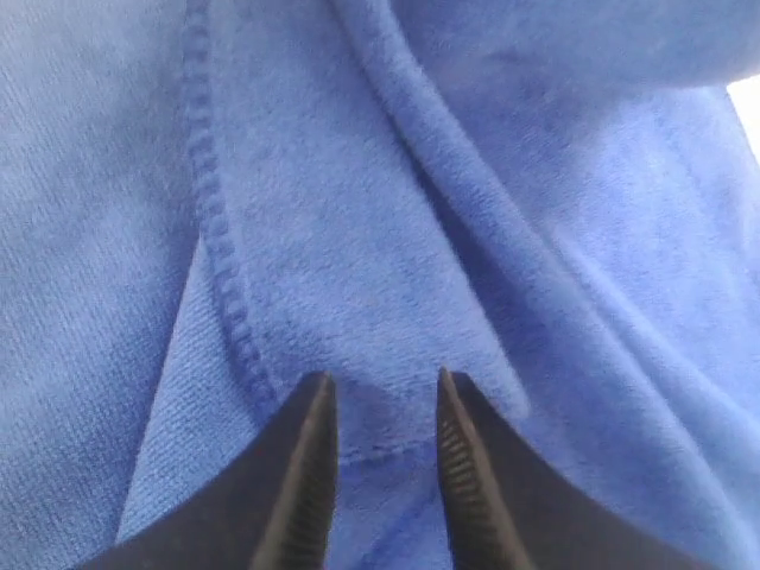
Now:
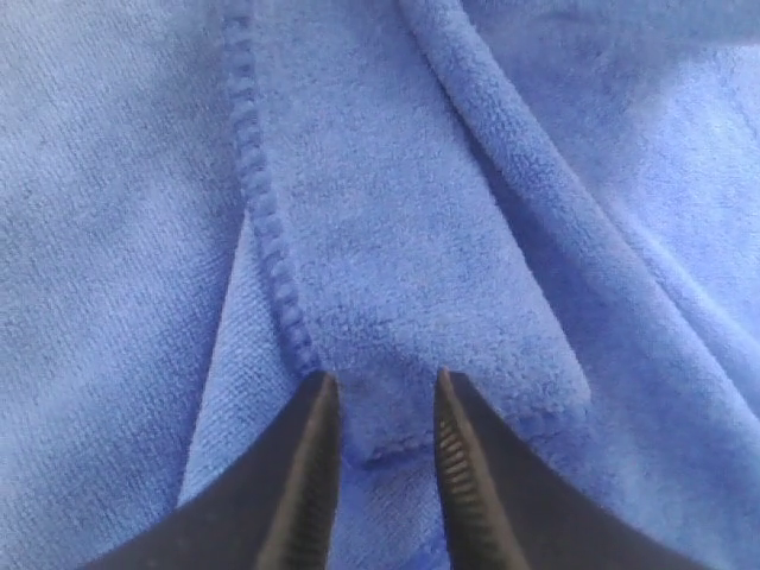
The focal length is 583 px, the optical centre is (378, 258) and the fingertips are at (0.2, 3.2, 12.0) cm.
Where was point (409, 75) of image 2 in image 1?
[359, 109]
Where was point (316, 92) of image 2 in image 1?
[271, 122]
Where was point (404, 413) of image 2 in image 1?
[350, 428]
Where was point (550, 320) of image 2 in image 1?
[490, 338]
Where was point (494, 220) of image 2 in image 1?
[438, 244]
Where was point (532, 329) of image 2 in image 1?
[473, 346]
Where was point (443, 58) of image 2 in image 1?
[392, 95]
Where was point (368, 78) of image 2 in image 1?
[321, 111]
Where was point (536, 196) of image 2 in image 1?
[478, 223]
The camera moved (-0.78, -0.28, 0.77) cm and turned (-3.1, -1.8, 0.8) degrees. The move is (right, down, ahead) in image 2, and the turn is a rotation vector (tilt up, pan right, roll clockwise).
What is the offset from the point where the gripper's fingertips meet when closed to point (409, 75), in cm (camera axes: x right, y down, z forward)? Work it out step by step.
Same point in image 1: (359, 109)
Lens distortion: small
Without the rotation = (359, 109) rotated by (3.1, 1.8, -0.8) degrees = (375, 75)
Parallax in x = 375 - 409 = -34 px
Pixels from centre = 375 - 378 = -3 px
Depth = (focal length * move right - pixels from centre * move ahead) / parallax = (583 * (-0.78) - (-3) * 0.77) / (-34) = (-454.74 - (-2.31)) / (-34) = -452.43 / (-34) = 13.3 cm
Right of the camera = (x - centre x) * depth / focal length = (409 - 378) * 13.3 / 583 = 0.7 cm
Down from the camera = (y - centre y) * depth / focal length = (75 - 258) * 13.3 / 583 = -4.2 cm
Offset = (right, down, depth) - fingertips = (0.7, -4.2, 13.3) - (0.2, 3.2, 12.0) = (0.5, -7.4, 1.3) cm
Would the fingertips close on that exact spot? no
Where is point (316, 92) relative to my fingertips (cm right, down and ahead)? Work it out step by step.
Same point in image 1: (271, 122)
Lens distortion: small
Without the rotation = (271, 122) rotated by (3.1, 1.8, -0.8) degrees = (286, 91)
Parallax in x = 286 - 316 = -30 px
Pixels from centre = 286 - 378 = -92 px
Depth = (focal length * move right - pixels from centre * move ahead) / parallax = (583 * (-0.78) - (-92) * 0.77) / (-30) = (-454.74 - (-70.84)) / (-30) = -383.9 / (-30) = 12.8 cm
Right of the camera = (x - centre x) * depth / focal length = (316 - 378) * 12.8 / 583 = -1.4 cm
Down from the camera = (y - centre y) * depth / focal length = (92 - 258) * 12.8 / 583 = -3.6 cm
Offset = (right, down, depth) - fingertips = (-1.4, -3.6, 12.8) - (0.2, 3.2, 12.0) = (-1.6, -6.8, 0.8) cm
Would the fingertips close on that exact spot? no
